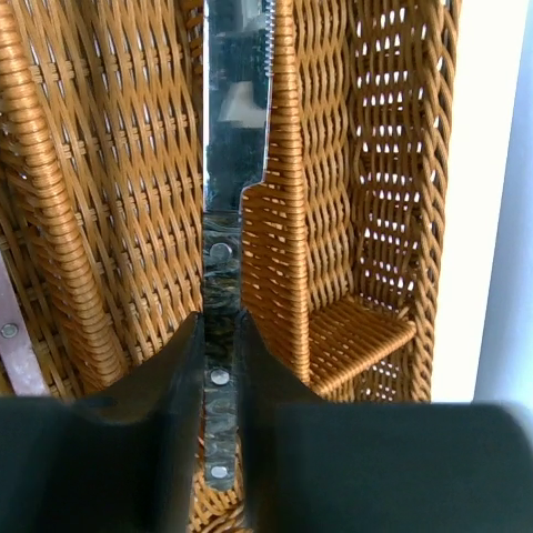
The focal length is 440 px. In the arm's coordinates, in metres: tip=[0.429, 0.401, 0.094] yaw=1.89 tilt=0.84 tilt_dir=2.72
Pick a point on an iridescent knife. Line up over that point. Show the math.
Iridescent knife: at (237, 24)
Spot straight below the gripper: (143, 275)
Gap right in the image ≈ -0.014 m (measured in the arm's xy plane; from this camera angle, the point appears right of the landing spot)
Gap up in the image ≈ 0.085 m
Image right, in the arm's axes = (cos(yaw), sin(yaw)) = (cos(1.89), sin(1.89)) = (-0.314, 0.949)
Image up, in the arm's axes = (-sin(yaw), cos(yaw)) = (-0.949, -0.314)
Move = gap right × image right + gap up × image up = -0.014 × (-0.314, 0.949) + 0.085 × (-0.949, -0.314) = (-0.076, -0.040) m
Target = tip + move = (0.429, 0.401) + (-0.076, -0.040) = (0.353, 0.361) m
Length of the move = √((-0.076)² + (-0.040)²) = 0.086 m
Already lined up (within 0.02 m)? 0.086 ≥ 0.02, so no
